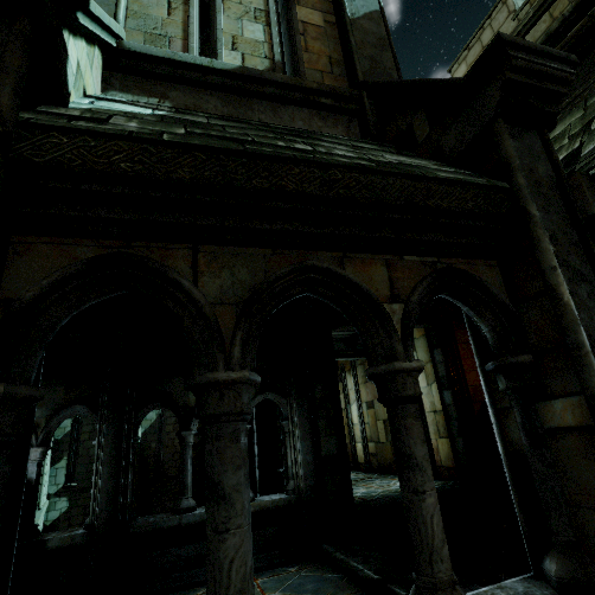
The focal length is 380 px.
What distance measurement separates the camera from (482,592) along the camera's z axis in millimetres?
2192

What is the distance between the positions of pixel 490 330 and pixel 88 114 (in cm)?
276

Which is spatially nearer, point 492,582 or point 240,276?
point 240,276

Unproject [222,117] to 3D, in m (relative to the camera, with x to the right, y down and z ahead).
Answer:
(-0.66, -1.60, 3.35)

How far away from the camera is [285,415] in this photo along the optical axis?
7475 mm

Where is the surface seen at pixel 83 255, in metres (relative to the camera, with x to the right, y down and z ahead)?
(-1.00, -0.20, 1.82)

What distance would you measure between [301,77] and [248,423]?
5.77 metres

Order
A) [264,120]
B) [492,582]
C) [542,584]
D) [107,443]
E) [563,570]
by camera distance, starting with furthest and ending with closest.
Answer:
[107,443] → [492,582] → [264,120] → [542,584] → [563,570]

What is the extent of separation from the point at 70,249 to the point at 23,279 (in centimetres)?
22

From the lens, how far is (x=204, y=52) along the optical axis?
25.2ft

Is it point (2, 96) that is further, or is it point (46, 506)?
point (46, 506)

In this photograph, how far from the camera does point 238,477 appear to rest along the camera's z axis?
1715mm

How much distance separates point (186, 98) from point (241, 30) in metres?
1.43

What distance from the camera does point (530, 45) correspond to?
2.43m

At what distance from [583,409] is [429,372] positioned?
7.90m

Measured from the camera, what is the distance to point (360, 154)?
263cm

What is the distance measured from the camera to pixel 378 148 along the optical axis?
132 inches

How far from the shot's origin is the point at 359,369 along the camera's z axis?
43.8 ft

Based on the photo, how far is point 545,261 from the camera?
2182 millimetres

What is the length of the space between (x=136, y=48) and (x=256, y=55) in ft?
4.47

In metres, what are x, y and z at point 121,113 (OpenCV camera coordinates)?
(-1.10, -1.16, 2.39)

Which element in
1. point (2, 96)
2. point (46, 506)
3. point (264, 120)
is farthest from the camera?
point (46, 506)

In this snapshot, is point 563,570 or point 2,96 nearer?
point 2,96
